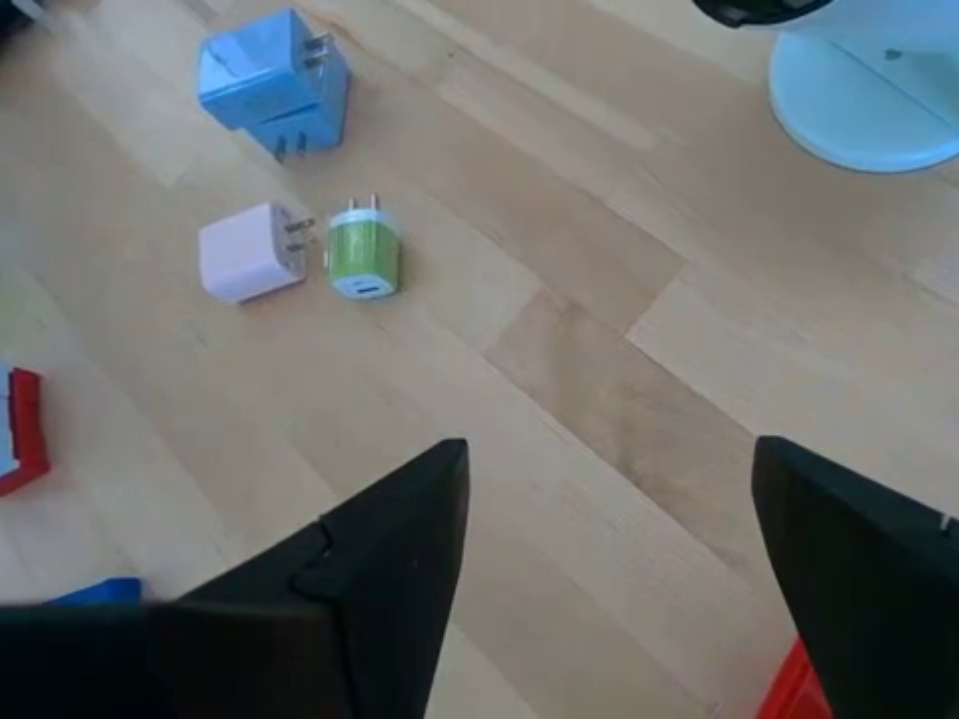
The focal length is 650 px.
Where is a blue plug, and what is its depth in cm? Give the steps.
Location: (272, 80)
Edge pixels: (198, 91), (325, 48)
Apparent size = sqrt((325 - 198)^2 + (91 - 48)^2) = 134 px
Physical size: about 6.7 cm
Depth = focal length * physical size / apparent size = 650 * 6.7 / 134 = 32.5 cm
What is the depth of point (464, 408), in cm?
30.0
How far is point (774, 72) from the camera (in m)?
0.309
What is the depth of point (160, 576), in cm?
30.8
